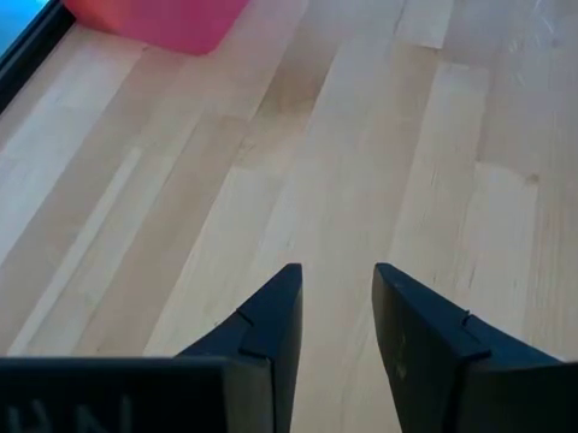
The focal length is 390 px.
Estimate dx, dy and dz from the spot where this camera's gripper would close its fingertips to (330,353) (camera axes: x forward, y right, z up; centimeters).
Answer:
(14.3, 1.4, -6.9)

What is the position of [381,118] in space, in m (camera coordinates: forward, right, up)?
(0.331, 0.079, 0.084)

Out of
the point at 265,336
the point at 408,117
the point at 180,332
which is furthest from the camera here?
the point at 408,117

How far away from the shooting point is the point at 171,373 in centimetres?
3.4

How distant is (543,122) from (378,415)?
0.27 m

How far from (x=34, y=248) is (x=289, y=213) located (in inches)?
8.00

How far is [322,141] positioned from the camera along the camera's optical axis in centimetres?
32.7

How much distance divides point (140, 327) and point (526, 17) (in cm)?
43.8

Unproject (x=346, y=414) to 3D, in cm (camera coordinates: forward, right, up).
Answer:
(23.5, 3.5, -12.1)

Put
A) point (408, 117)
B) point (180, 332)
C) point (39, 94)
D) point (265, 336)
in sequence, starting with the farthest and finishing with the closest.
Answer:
point (39, 94), point (408, 117), point (180, 332), point (265, 336)

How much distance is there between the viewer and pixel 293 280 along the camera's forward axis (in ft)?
0.30

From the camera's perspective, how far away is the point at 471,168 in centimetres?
30.1

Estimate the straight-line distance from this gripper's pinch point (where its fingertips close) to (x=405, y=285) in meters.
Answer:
0.03

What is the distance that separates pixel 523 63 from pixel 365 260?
239 millimetres

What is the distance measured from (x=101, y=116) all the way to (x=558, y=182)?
0.39m

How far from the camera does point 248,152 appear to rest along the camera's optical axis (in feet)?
1.08

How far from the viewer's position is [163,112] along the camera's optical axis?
360 millimetres

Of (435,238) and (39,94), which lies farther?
(39,94)

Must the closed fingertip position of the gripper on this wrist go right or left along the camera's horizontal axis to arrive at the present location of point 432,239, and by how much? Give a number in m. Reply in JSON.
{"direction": "right", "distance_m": 0.091}

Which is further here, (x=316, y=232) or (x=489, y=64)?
(x=489, y=64)

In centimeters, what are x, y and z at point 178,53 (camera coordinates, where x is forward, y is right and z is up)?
(39.3, -11.0, 16.3)

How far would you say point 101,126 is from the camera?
0.36 m

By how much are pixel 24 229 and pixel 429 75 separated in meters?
0.37

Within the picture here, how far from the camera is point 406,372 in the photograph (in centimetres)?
7.9

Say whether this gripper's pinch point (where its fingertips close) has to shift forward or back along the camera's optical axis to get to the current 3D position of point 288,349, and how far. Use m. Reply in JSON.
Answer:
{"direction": "back", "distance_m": 0.035}

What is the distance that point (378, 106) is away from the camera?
0.34 metres

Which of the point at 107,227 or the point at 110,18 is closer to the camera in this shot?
the point at 107,227
